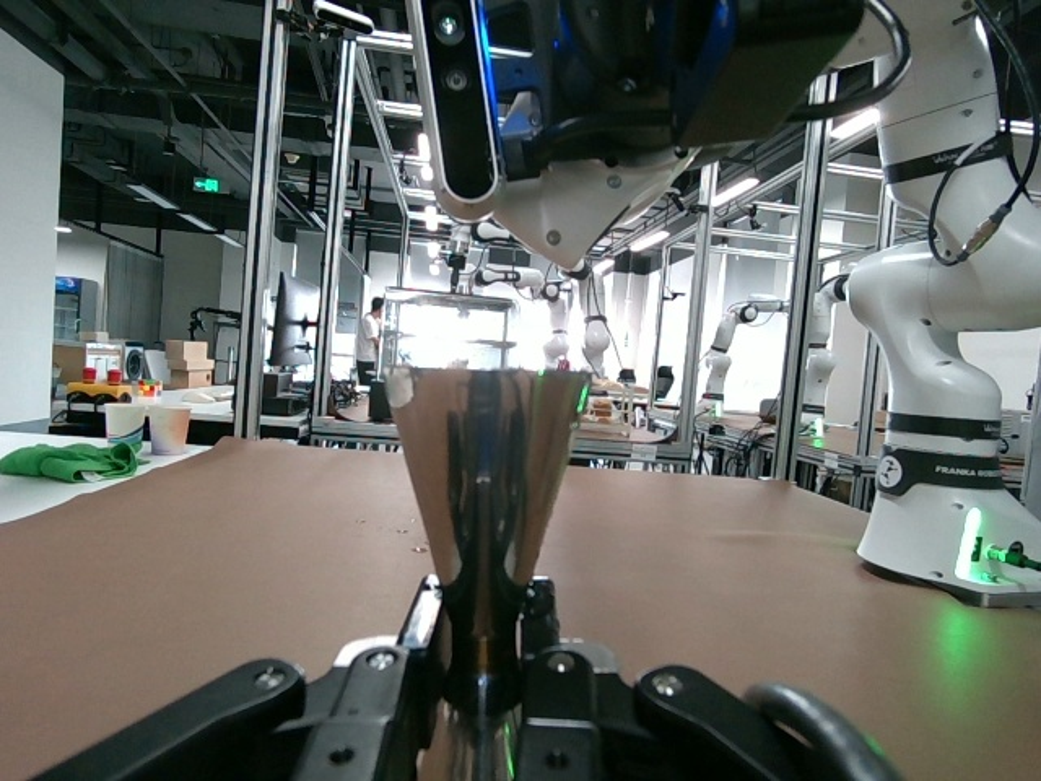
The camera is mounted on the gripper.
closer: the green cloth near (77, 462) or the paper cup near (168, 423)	the green cloth
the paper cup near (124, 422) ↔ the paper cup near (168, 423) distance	82 millimeters
